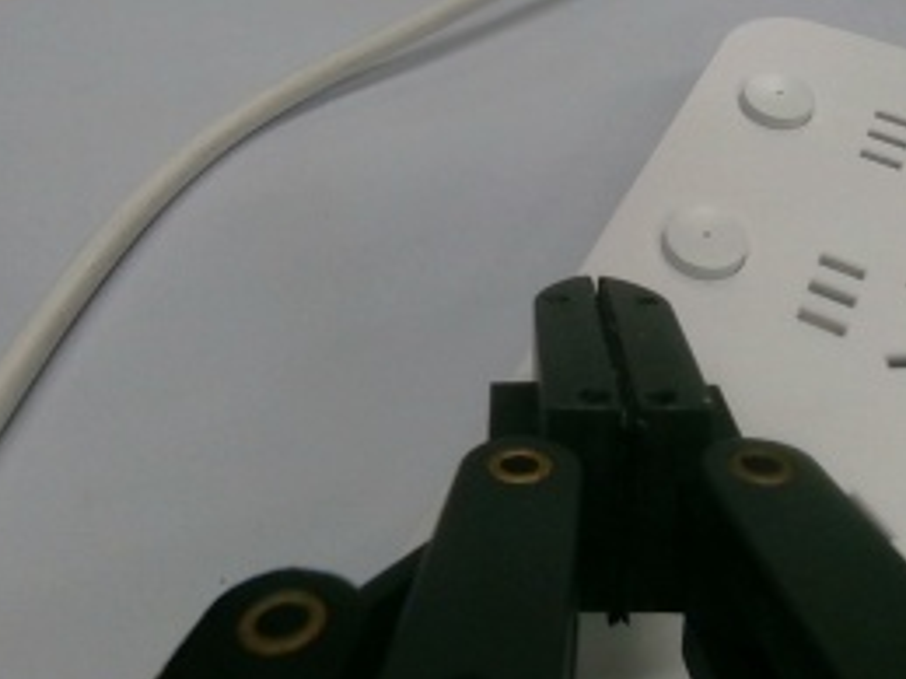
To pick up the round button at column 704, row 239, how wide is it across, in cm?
1.4 cm

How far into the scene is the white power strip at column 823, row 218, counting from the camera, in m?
0.134 m

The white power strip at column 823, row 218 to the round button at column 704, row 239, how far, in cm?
2.3 cm

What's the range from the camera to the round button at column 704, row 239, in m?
0.128 m

